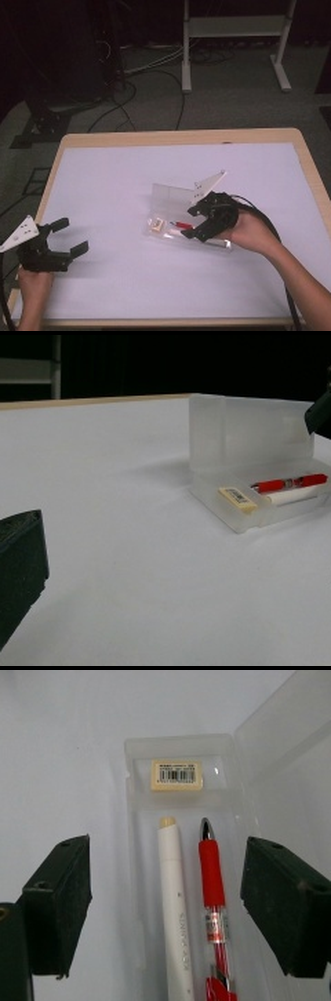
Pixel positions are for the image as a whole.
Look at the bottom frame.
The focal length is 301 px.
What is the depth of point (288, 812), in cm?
15.5
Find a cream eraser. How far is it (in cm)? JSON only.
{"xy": [176, 775], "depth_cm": 19.1}
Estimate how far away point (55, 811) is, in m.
0.20
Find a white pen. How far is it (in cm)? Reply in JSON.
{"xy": [172, 877], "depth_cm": 16.9}
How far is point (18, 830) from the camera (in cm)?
19.4
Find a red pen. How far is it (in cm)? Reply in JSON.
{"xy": [214, 877], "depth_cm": 16.8}
